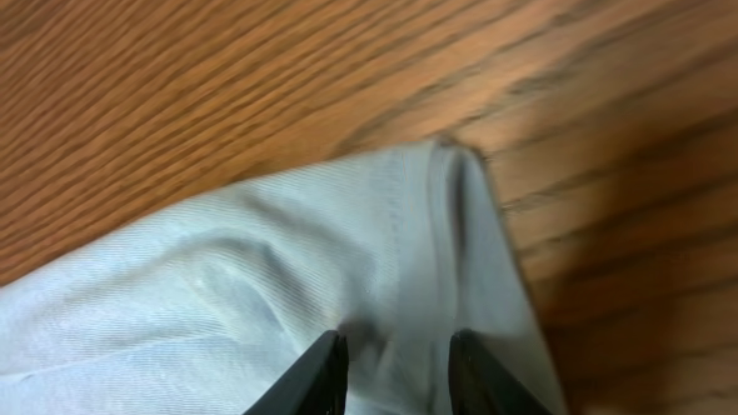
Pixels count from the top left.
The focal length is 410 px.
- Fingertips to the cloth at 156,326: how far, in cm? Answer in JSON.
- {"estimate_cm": 9.3}
